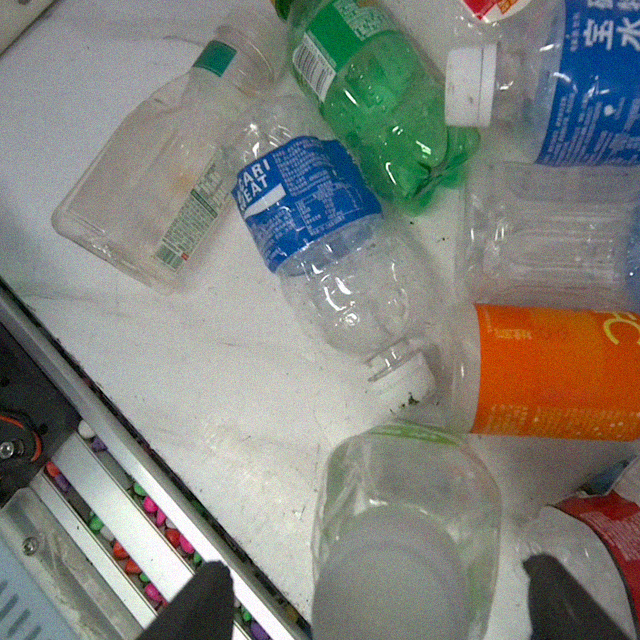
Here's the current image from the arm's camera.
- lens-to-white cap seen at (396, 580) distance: 88mm
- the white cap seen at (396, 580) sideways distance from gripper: right: 5mm
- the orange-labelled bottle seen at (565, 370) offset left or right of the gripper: right: 81mm
